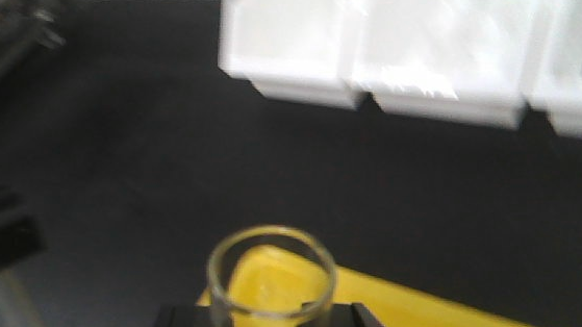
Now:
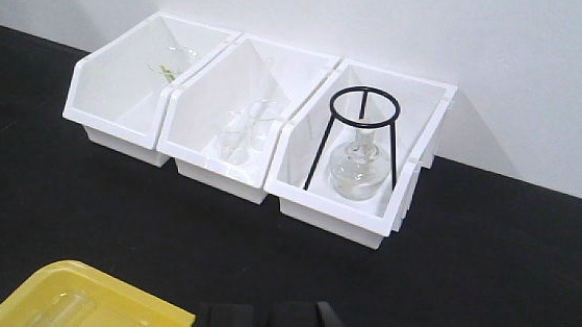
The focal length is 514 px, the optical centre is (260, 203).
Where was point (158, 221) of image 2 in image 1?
[368, 180]
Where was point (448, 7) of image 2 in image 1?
out of view
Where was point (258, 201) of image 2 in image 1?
[513, 126]
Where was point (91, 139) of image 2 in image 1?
[263, 94]
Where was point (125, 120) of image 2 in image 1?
[297, 59]
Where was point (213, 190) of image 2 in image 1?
[436, 122]
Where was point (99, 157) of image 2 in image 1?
[276, 113]
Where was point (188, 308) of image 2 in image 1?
[444, 302]
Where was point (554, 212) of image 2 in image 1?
out of view
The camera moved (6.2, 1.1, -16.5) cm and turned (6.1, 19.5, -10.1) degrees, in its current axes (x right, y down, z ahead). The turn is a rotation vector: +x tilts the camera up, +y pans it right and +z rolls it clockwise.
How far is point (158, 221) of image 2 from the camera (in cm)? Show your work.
Match in image 1: (368, 180)
Lens distortion: small
With the camera's turn undone = (368, 180) rotated by (-6.1, -19.5, 10.1) degrees = (189, 239)
Disparity in x = 189 - 158 = 31 px
Pixels from centre = 189 - 260 = -71 px
Depth = (focal length * move right - pixels from centre * move ahead) / disparity = (514 * 6.2 - (-71) * (-16.5)) / 31 = (3186.8 - 1171.5) / 31 = 2015.3 / 31 = 65.0 cm
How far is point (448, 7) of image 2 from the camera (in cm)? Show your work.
Match in image 1: out of view, so can't triangulate
Depth by eye ≈ 61.2 cm
